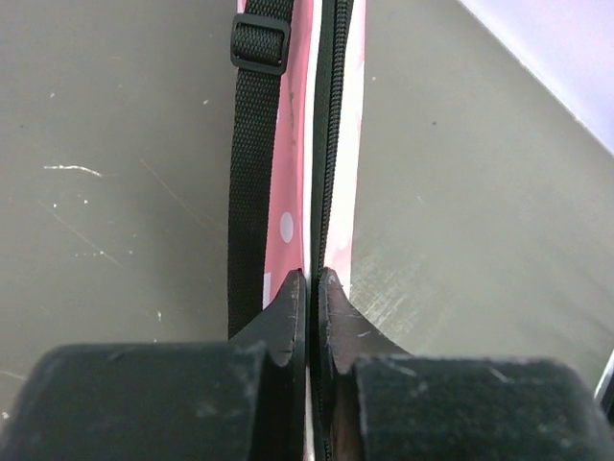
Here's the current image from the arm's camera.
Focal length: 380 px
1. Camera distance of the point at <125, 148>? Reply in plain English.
From where the picture was taken, the point at <125, 148> is about 12.0 inches away.
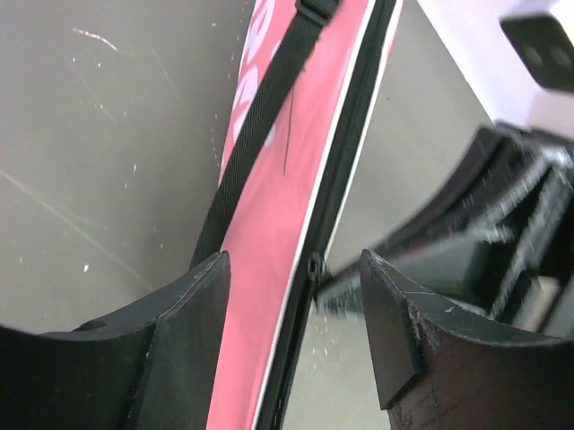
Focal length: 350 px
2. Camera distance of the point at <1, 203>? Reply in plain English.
From where the picture was taken, the point at <1, 203> is about 11.1 inches away.
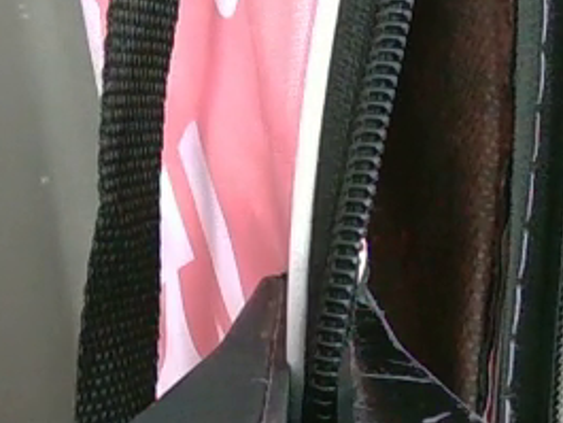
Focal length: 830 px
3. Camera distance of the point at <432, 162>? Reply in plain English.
From where the picture was taken, the point at <432, 162> is about 5.3 inches away.
